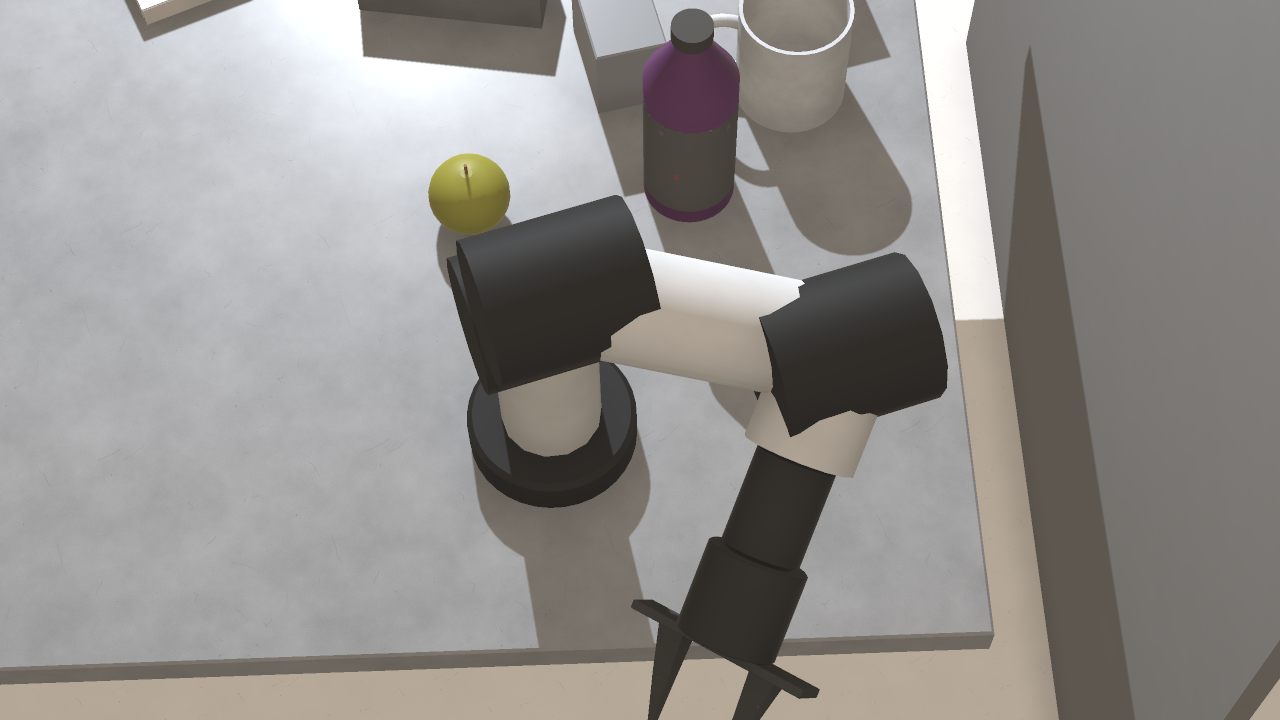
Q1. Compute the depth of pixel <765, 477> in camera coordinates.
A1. The estimated depth of pixel <765, 477> from the camera is 4.1 ft.

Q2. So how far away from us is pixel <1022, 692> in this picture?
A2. The camera is separated from pixel <1022, 692> by 7.3 ft.

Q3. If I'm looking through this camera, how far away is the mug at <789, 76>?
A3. The photo places the mug at <789, 76> at a depth of 5.2 ft.

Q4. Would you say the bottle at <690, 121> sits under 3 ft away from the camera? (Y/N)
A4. N.

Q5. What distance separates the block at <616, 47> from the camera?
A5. In this image, the depth of the block at <616, 47> is roughly 5.3 ft.

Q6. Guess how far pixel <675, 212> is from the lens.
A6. Pixel <675, 212> is at a depth of 5.3 ft.

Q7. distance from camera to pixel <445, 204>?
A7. Pixel <445, 204> appears at a camera distance of 5.1 ft.

